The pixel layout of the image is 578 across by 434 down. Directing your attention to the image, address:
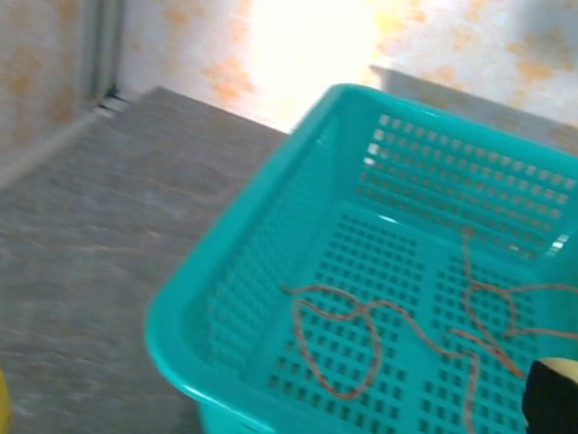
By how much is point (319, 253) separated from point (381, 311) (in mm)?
67

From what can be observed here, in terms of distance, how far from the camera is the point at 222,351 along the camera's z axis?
0.264 meters

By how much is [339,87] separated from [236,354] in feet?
0.818

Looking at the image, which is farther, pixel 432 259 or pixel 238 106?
pixel 238 106

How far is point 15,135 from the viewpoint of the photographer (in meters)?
0.502

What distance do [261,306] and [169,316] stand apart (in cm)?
12.2

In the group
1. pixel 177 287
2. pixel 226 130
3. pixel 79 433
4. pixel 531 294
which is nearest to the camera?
pixel 177 287

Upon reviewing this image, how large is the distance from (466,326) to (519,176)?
0.140m

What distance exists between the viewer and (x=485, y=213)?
464mm

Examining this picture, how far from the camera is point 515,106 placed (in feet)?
1.685

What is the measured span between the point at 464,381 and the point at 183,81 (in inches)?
16.53

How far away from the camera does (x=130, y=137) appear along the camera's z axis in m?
0.493

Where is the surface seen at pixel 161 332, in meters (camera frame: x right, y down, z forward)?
(-0.047, 0.043, 0.193)

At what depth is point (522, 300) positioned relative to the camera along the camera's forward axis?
0.438 metres

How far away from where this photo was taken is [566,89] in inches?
19.50

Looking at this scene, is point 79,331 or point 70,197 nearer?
point 79,331

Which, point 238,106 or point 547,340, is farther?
point 238,106

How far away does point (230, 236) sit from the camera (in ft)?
0.817

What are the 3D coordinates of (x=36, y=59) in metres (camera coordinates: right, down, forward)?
(-0.245, -0.153, 0.489)

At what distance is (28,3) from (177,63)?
168mm

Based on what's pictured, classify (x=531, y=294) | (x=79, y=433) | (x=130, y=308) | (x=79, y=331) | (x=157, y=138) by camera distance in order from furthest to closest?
(x=157, y=138) > (x=531, y=294) > (x=130, y=308) > (x=79, y=331) > (x=79, y=433)

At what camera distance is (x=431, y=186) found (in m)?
0.468

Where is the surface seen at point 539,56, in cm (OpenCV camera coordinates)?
(22.9, -14.7, 48.7)
